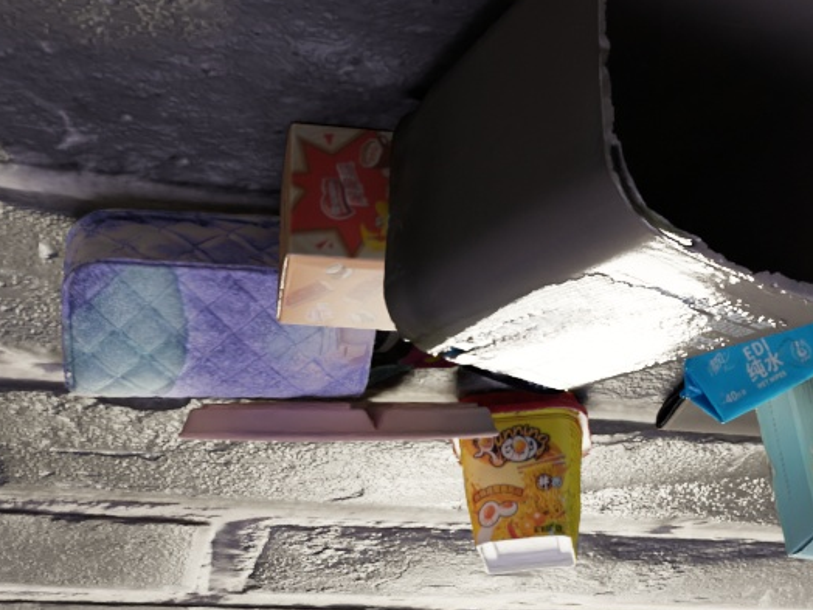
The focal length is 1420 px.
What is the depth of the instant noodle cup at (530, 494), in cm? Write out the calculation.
Endpoints: (519, 391), (519, 572)
Real span ≈ 14.7 cm
Span in the image = 572 − 391 = 181 px
Depth = focal length × real span / span in the image = 1420 × 14.7 / 181 = 115.3 cm
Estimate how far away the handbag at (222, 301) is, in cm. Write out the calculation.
Endpoints: (62, 330), (375, 332)
Real span ≈ 20.1 cm
Span in the image = √((375 − 62)² + (332 − 330)²) = 313 px
Depth = focal length × real span / span in the image = 1420 × 20.1 / 313 = 91.2 cm
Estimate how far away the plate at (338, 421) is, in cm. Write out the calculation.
Endpoints: (184, 421), (493, 421)
Real span ≈ 22.6 cm
Span in the image = 493 − 184 = 309 px
Depth = focal length × real span / span in the image = 1420 × 22.6 / 309 = 103.9 cm
